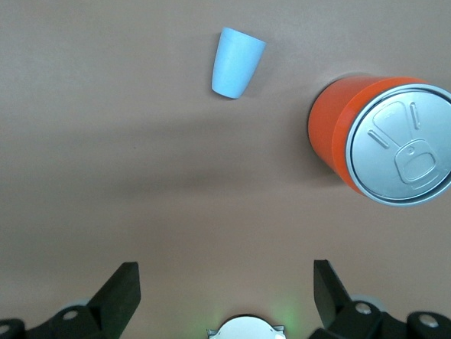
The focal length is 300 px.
Which side, right or left, should the arm veer to deliberately nudge the grey lid?
right
From this camera angle, which side of the grey lid should you avoid searching to find the light-blue cup: right or left?
right
